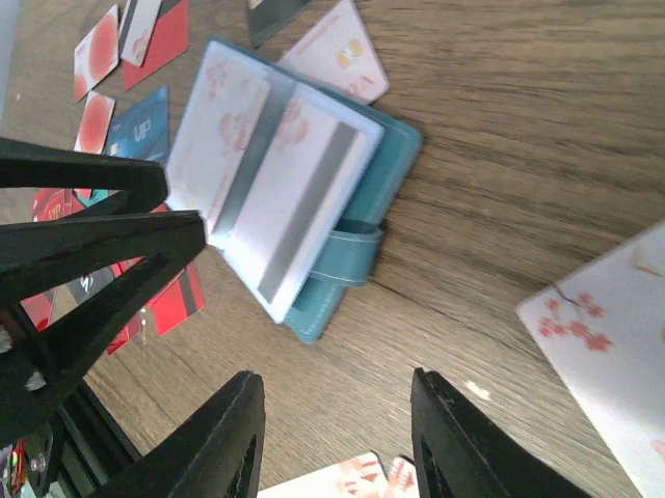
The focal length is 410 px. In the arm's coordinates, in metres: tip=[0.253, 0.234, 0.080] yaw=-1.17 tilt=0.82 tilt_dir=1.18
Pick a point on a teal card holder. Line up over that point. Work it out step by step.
Teal card holder: pixel (347, 256)
Where the gripper would land: (448, 358)
Gap right in the image ~ -0.034 m
Gap up in the image ~ 0.038 m
Image right, in the arm's axes = (cos(yaw), sin(yaw)) = (cos(-1.17), sin(-1.17)) = (0.390, -0.921)
Image up, in the arm's axes = (-sin(yaw), cos(yaw)) = (0.921, 0.390)
Move = gap right * image right + gap up * image up = -0.034 * (0.390, -0.921) + 0.038 * (0.921, 0.390) = (0.022, 0.046) m
New position = tip + move = (0.253, 0.234) + (0.022, 0.046) = (0.275, 0.280) m
Distance to move = sqrt(0.022**2 + 0.046**2) = 0.051 m
Lined up already (within 0.02 m)? 0.051 >= 0.02, so no
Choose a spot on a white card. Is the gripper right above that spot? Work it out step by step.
White card: pixel (336, 54)
Where the gripper would land: (448, 358)
Gap right in the image ~ -0.047 m
Gap up in the image ~ 0.134 m
Image right, in the arm's axes = (cos(yaw), sin(yaw)) = (cos(-1.17), sin(-1.17)) = (0.390, -0.921)
Image up, in the arm's axes = (-sin(yaw), cos(yaw)) = (0.921, 0.390)
Move = gap right * image right + gap up * image up = -0.047 * (0.390, -0.921) + 0.134 * (0.921, 0.390) = (0.105, 0.096) m
New position = tip + move = (0.253, 0.234) + (0.105, 0.096) = (0.358, 0.330) m
Distance to move = sqrt(0.105**2 + 0.096**2) = 0.142 m
Lined up (within 0.02 m)? 0.142 >= 0.02, so no
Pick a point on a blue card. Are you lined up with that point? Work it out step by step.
Blue card: pixel (139, 130)
Where the gripper would land: (448, 358)
Gap right in the image ~ -0.225 m
Gap up in the image ~ 0.142 m
Image right, in the arm's axes = (cos(yaw), sin(yaw)) = (cos(-1.17), sin(-1.17)) = (0.390, -0.921)
Image up, in the arm's axes = (-sin(yaw), cos(yaw)) = (0.921, 0.390)
Move = gap right * image right + gap up * image up = -0.225 * (0.390, -0.921) + 0.142 * (0.921, 0.390) = (0.043, 0.263) m
New position = tip + move = (0.253, 0.234) + (0.043, 0.263) = (0.296, 0.497) m
Distance to move = sqrt(0.043**2 + 0.263**2) = 0.266 m
Lined up (within 0.02 m)? 0.266 >= 0.02, so no
